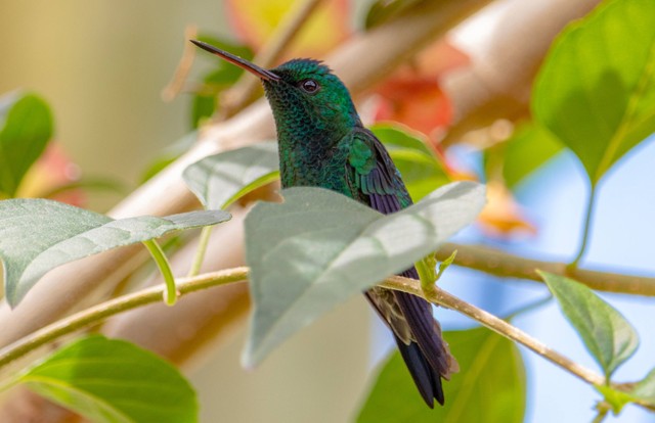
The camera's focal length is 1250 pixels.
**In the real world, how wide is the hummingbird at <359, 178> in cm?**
In reality, the hummingbird at <359, 178> is 2.5 centimetres wide.

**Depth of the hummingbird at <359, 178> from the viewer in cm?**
Looking through the camera, the hummingbird at <359, 178> is about 26.0 centimetres away.

